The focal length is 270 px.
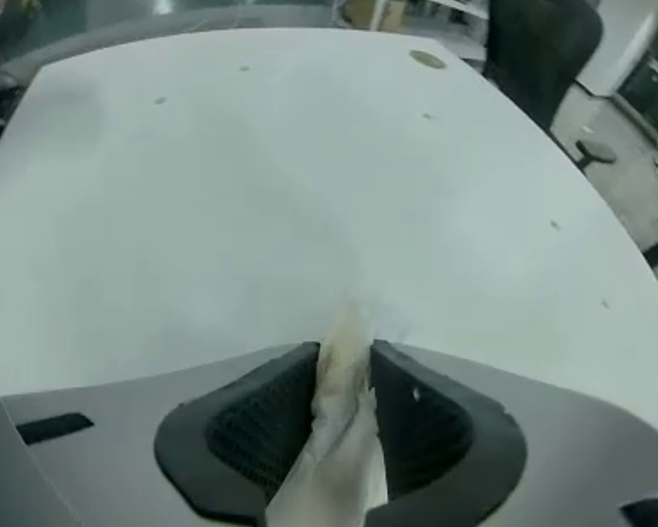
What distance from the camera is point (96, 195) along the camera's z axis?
13.8 cm

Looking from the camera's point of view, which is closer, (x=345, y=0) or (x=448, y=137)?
(x=448, y=137)

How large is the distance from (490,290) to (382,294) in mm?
75

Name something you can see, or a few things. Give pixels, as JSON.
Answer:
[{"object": "folded white tissue", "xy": [324, 483]}]

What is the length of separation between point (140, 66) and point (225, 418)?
31.9 centimetres

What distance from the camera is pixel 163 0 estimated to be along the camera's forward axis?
1361 mm

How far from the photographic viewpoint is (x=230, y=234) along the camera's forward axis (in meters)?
0.144

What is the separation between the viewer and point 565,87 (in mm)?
455

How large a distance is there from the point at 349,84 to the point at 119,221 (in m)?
0.236

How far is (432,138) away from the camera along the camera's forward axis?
213 mm

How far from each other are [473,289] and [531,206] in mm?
120

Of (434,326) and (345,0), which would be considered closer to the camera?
(434,326)

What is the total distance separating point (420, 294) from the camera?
0.148 m

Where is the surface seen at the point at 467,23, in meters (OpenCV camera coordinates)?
(1.718, -2.894, 2.227)

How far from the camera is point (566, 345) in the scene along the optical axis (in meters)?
0.146

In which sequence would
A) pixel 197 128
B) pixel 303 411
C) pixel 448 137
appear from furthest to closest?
pixel 448 137 → pixel 197 128 → pixel 303 411

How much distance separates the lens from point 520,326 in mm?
148

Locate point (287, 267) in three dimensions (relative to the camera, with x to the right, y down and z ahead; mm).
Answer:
(-22, 3, 142)
